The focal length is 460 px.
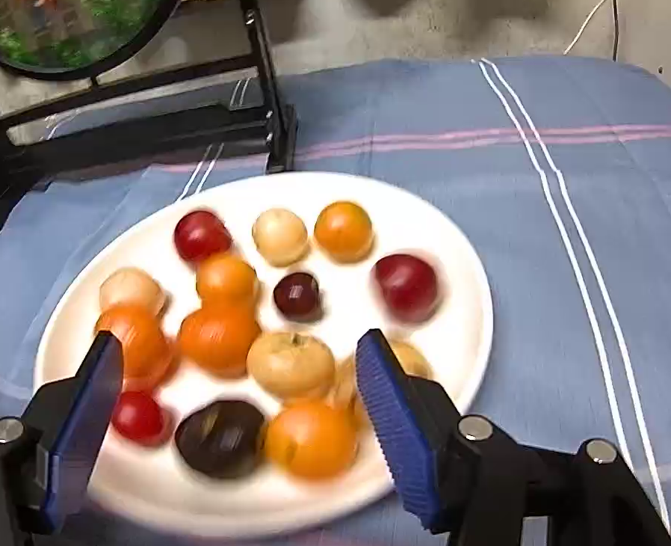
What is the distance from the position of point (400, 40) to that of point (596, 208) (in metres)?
0.798

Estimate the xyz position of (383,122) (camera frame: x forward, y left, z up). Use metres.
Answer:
(0.419, -0.049, 0.140)

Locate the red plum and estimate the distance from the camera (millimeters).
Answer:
(407, 286), 233 millimeters

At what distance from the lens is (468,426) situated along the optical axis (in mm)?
83

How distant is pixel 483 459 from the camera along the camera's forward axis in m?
0.074

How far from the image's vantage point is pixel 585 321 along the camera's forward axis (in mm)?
229

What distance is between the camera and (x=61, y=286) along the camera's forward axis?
306 millimetres

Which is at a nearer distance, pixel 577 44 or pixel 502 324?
pixel 502 324

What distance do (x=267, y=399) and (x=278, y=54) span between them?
95.0 cm

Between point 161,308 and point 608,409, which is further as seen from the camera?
point 161,308

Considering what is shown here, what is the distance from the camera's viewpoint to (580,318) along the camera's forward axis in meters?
0.230

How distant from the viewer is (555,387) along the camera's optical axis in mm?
207

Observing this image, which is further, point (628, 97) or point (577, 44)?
point (577, 44)

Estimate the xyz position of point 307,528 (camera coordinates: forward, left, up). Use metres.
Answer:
(0.180, 0.007, -0.112)

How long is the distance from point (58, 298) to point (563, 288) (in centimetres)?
34.4

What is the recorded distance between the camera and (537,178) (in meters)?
0.316

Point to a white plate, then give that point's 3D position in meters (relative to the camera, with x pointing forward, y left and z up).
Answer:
(459,272), at (0.246, -0.068, -0.001)

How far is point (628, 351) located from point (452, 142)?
229mm

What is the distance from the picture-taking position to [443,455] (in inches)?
3.09
